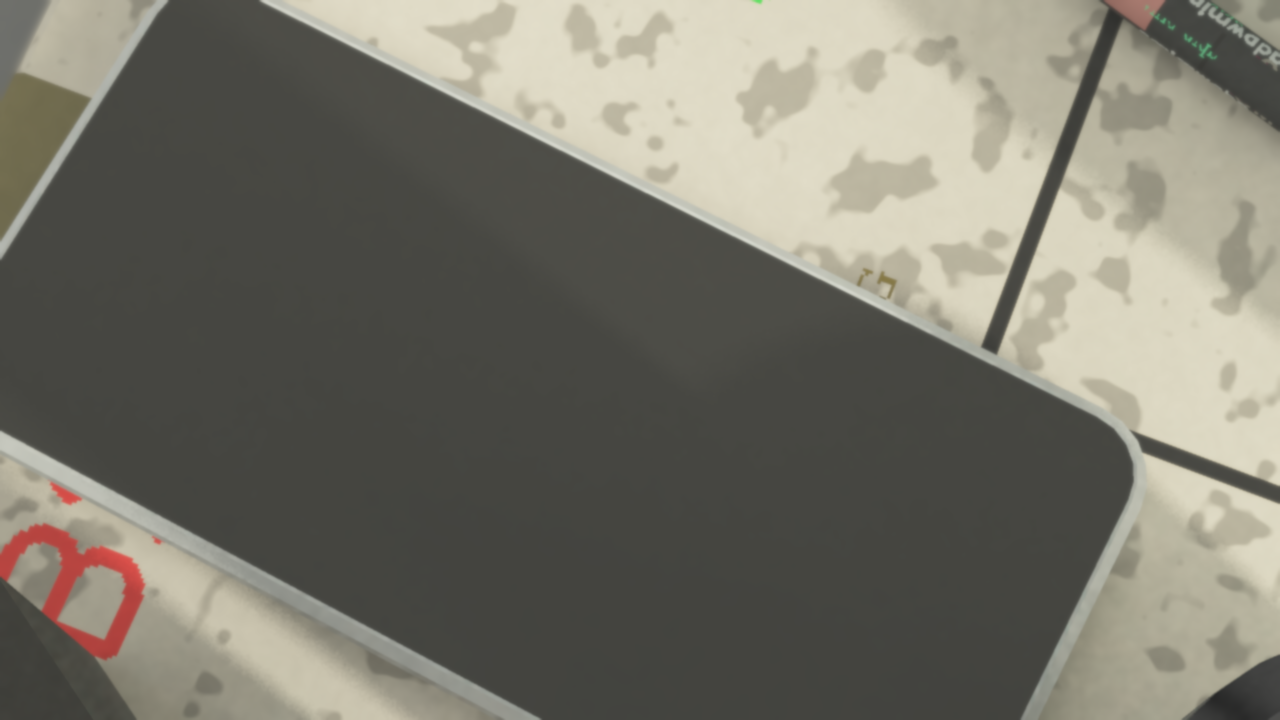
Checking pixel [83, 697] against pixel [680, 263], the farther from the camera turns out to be pixel [680, 263].
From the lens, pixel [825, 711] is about 33.0 centimeters away.
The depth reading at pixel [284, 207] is 35.0 centimeters.
